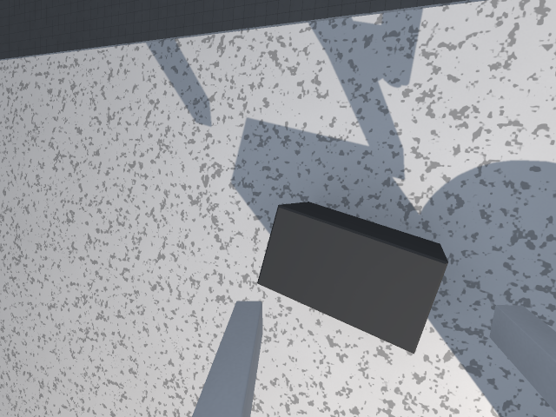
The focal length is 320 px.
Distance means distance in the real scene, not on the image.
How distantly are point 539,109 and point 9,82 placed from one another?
354mm

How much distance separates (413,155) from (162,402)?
0.22 meters

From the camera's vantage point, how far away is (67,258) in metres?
0.24

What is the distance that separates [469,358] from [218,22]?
4.423ft

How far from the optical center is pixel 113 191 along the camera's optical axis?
222mm

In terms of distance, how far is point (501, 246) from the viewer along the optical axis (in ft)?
0.44

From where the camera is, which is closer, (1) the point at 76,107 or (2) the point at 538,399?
(2) the point at 538,399

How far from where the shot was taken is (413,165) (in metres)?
0.15

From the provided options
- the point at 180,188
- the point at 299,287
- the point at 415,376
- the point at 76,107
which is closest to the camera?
the point at 299,287

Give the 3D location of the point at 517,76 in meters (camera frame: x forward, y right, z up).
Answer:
(0.130, 0.096, 0.053)

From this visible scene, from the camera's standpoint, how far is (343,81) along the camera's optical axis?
0.515 feet

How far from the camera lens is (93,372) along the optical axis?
0.787ft

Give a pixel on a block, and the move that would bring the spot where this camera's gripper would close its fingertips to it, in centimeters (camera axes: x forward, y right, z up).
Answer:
(354,270), offset (2.2, -0.1, 1.0)

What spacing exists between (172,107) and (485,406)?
0.22 metres

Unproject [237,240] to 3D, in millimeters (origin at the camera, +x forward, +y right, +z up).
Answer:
(185, -23, -18)

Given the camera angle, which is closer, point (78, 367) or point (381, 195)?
point (381, 195)

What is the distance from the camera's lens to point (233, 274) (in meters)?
0.19

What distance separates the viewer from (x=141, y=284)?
21.6cm
